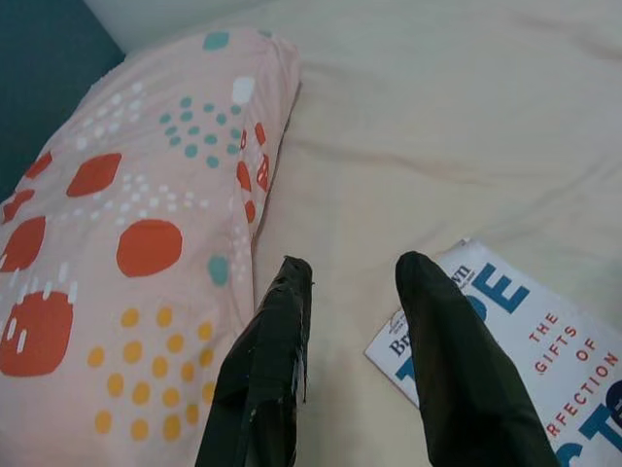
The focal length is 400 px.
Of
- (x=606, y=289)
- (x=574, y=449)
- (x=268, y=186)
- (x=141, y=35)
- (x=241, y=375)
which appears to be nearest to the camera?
(x=241, y=375)

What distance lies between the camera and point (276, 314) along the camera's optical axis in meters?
0.078

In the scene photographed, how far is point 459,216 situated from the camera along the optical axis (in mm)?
413

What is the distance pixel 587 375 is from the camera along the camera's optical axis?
0.923ft

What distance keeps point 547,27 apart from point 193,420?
62.2cm

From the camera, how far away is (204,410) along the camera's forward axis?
308mm

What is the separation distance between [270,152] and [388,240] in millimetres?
177

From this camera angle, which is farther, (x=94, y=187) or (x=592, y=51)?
(x=592, y=51)

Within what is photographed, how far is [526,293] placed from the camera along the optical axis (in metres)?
0.319

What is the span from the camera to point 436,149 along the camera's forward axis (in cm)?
46.6

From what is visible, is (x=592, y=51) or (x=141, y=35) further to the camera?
(x=141, y=35)

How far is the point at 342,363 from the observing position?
1.214 ft

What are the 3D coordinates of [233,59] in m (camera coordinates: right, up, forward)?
(-0.103, 0.219, 0.483)

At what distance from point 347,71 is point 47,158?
1.362 feet

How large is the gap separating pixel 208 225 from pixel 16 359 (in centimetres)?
18.0

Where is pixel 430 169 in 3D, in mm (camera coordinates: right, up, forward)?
(132, 77, 454)

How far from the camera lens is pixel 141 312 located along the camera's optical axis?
311 mm

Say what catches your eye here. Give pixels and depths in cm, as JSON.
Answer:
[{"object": "soft spotted pillow", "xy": [126, 233], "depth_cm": 33.9}]
